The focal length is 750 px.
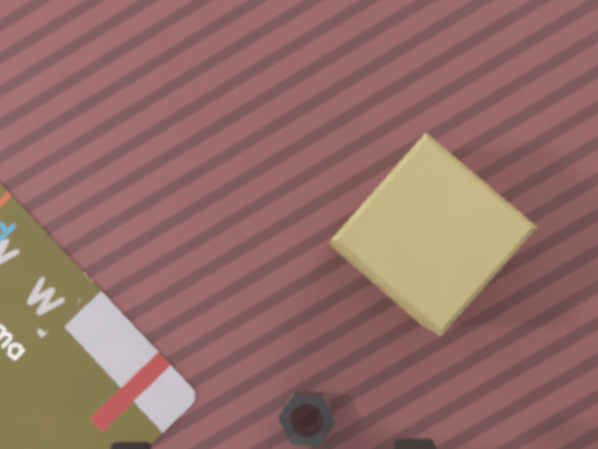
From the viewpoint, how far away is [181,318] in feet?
0.66

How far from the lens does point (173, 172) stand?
0.664ft

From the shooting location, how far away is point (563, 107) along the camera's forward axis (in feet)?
0.66

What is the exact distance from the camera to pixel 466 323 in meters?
0.20

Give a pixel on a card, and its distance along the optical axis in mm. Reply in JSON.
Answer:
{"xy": [20, 344], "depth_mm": 200}

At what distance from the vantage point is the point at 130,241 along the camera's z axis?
0.662ft

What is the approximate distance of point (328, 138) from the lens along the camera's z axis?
20.2cm

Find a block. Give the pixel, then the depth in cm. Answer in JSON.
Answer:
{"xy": [432, 234], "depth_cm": 16.8}

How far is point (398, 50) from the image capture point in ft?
0.67

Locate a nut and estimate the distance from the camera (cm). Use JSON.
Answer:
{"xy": [298, 433], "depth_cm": 19.3}
